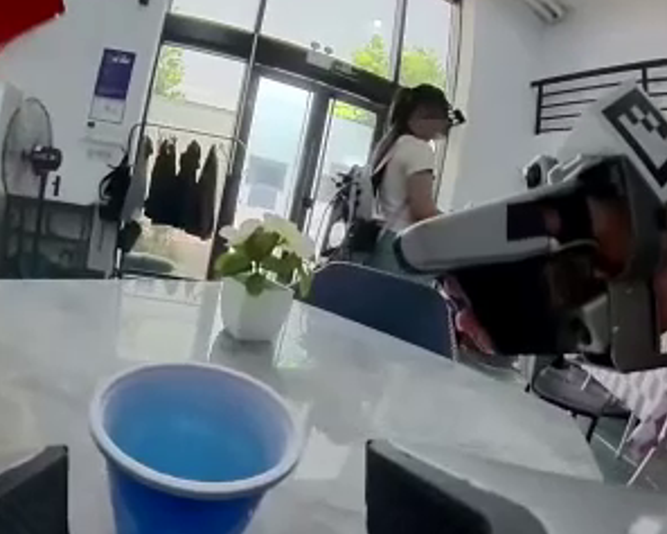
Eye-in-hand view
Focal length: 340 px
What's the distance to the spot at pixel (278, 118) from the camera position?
about 3.43 meters
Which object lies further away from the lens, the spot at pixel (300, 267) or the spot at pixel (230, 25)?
the spot at pixel (230, 25)
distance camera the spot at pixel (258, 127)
about 3.34 meters
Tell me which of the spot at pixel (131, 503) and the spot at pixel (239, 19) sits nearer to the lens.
the spot at pixel (131, 503)
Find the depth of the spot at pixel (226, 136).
about 3.09 meters
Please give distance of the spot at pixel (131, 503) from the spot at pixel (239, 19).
about 4.01 meters
